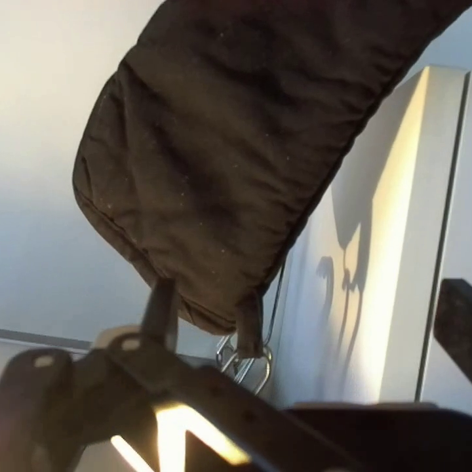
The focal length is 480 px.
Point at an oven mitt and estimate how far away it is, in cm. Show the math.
Pixel: (251, 82)
Opposite edges: (136, 43), (338, 166)
Size in the image = √((338 - 136)² + (166 - 43)²) = 237 px
Physical size ≈ 13.1 cm
Depth = focal length · physical size / size in the image = 480 · 13.1 / 237 = 26.5 cm
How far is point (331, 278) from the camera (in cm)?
37.6
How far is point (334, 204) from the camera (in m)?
0.399
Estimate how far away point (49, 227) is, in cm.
56.2
